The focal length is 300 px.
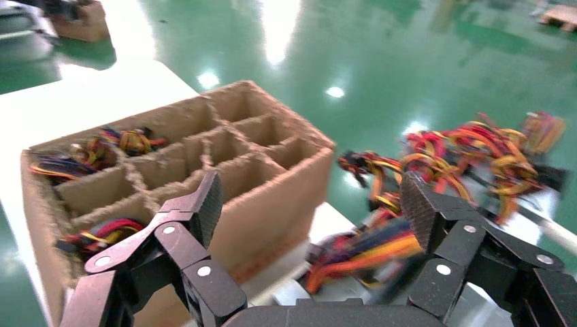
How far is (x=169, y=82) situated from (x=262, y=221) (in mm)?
793

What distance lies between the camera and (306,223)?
583 millimetres

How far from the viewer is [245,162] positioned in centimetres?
47.7

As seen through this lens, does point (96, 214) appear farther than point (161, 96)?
No

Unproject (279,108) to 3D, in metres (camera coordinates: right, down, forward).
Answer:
(-0.021, -0.108, 0.554)

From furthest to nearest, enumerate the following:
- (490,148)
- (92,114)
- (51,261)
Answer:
(92,114) > (490,148) > (51,261)

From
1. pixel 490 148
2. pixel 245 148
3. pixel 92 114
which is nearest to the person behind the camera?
pixel 490 148

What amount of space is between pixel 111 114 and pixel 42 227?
644 mm

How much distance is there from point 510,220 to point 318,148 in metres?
0.293

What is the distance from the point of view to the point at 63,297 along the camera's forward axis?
30.0cm

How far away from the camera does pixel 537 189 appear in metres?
0.399

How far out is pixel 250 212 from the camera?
0.423 metres

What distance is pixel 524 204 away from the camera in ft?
1.334

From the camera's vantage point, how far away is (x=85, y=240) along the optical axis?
1.071ft

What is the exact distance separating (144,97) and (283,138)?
0.633 meters

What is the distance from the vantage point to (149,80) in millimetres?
1033

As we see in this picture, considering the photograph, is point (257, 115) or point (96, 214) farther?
point (257, 115)

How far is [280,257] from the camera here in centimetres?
59.9

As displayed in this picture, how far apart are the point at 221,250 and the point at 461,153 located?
369 mm

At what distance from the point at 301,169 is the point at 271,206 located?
0.071 m

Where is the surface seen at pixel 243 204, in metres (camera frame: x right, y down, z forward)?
(-0.064, 0.051, 0.401)

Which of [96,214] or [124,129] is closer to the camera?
[96,214]

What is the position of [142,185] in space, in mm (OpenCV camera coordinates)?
(-209, 27, 417)
